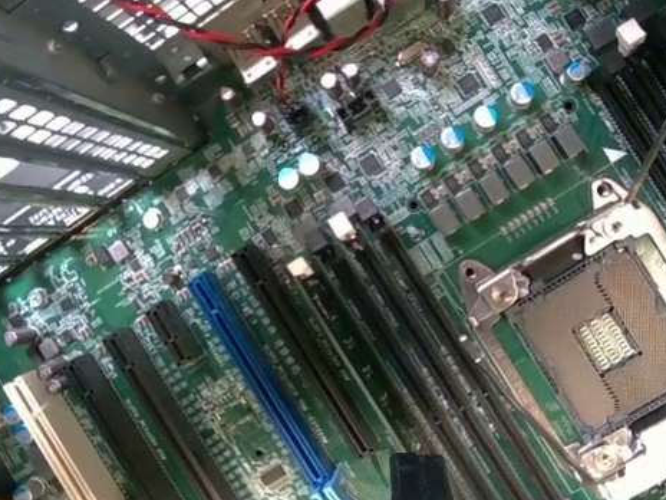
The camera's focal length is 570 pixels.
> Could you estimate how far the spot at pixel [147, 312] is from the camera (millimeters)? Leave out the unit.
219
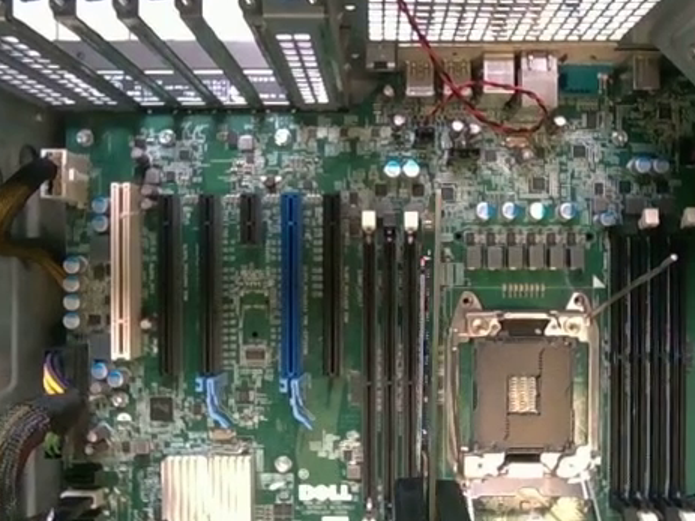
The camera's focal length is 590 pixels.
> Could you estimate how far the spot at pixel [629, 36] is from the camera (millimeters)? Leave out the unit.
254
